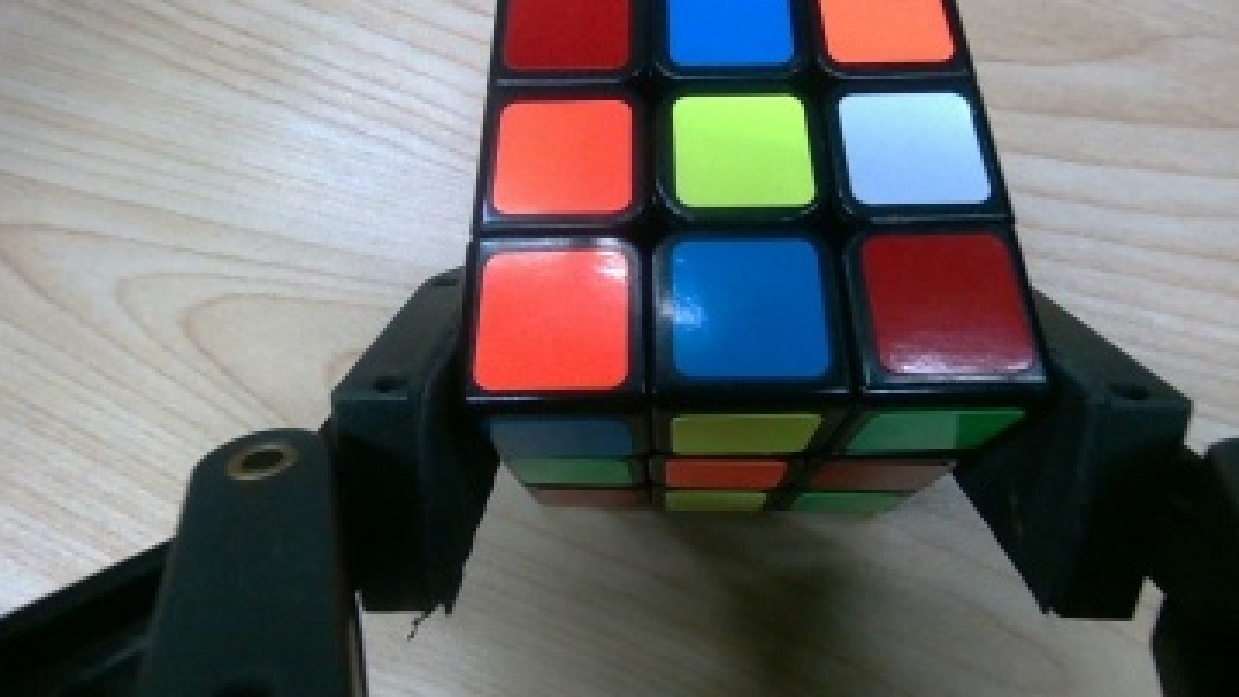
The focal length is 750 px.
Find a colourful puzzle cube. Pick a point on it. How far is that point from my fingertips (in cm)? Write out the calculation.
Where the fingertips would meet: pixel (703, 326), depth ≈ 11.2 cm
Colourful puzzle cube: pixel (754, 336), depth ≈ 6.5 cm
Forward = object depth − fingertip depth = 6.5 − 11.2 = -4.7 cm
Right of the fingertips ≈ 0.1 cm
Down from the fingertips ≈ -0.2 cm
Straight-line distance = √(forward² + right² + down²) = √((-4.7)² + 0.1² + (-0.2)²) = 4.7 cm
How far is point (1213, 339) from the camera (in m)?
0.131
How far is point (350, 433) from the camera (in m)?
0.065
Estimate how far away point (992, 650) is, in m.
0.110
